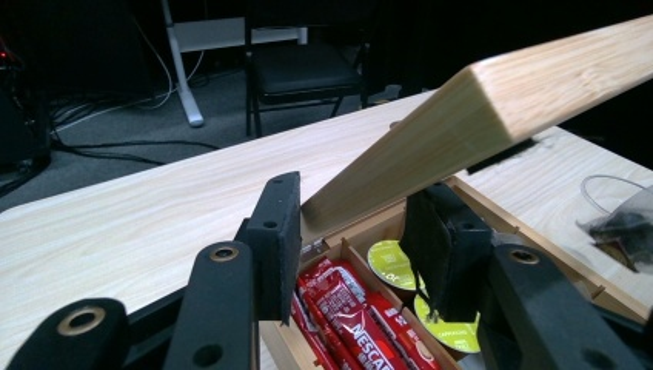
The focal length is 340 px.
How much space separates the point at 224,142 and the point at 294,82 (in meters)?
0.611

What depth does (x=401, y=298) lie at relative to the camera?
237 millimetres

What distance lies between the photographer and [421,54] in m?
1.693

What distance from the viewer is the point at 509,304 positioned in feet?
0.198

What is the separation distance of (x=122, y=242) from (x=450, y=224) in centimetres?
36.9

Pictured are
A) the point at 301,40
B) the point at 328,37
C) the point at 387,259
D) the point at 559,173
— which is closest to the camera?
the point at 387,259

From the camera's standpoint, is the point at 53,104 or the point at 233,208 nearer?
the point at 233,208

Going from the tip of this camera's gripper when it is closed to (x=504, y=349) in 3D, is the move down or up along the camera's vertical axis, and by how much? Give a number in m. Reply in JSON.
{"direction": "down", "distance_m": 0.025}

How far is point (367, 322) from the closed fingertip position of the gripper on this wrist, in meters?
0.127

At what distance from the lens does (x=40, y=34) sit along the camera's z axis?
1.505 m

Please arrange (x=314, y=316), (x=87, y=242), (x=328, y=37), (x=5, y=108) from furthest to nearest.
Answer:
(x=328, y=37) → (x=5, y=108) → (x=87, y=242) → (x=314, y=316)

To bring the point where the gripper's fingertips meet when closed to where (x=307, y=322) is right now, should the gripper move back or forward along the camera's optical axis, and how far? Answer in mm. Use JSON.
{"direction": "forward", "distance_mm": 111}

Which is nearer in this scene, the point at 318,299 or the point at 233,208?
the point at 318,299

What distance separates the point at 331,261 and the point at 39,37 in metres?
1.961

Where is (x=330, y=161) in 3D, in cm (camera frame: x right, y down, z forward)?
(0.5, -3.4, 47.8)

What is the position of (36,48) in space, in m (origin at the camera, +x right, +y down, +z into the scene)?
(-1.361, -0.640, 1.557)

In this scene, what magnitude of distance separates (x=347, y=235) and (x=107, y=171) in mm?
1474

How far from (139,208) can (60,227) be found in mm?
78

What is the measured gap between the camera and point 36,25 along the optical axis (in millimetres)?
1477

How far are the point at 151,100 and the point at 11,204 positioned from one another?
862 millimetres

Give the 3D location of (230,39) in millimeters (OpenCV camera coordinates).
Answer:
(-556, -840, 1919)

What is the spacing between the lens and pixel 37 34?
1.507 metres

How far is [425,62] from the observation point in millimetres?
1722

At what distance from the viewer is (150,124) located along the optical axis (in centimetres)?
171.6

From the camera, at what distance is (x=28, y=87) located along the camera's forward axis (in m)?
1.580

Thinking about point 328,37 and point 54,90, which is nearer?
point 54,90

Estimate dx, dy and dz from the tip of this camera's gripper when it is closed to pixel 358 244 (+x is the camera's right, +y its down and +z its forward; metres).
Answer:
(0.017, 0.042, 0.167)
